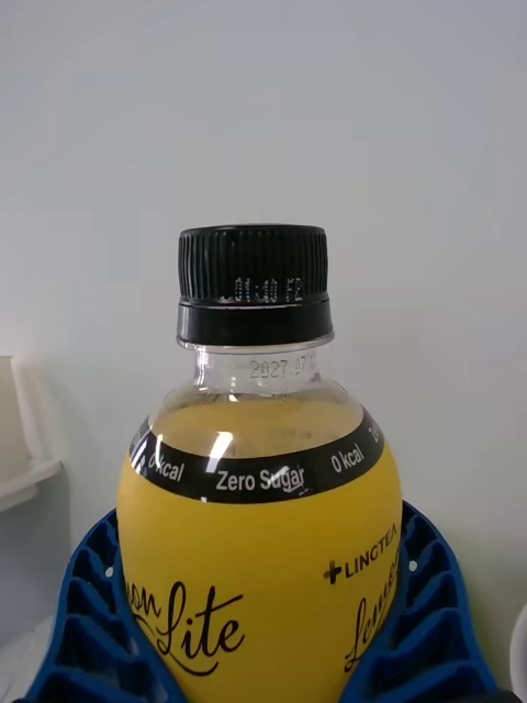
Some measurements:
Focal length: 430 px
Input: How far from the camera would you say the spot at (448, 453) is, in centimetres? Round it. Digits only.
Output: 33
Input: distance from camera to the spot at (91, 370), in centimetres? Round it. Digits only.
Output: 67
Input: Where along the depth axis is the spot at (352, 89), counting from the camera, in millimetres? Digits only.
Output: 309
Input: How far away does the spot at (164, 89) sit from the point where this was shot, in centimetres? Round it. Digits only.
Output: 43
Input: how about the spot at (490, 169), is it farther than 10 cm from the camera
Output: Yes
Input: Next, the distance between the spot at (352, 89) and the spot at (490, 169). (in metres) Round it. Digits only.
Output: 0.12
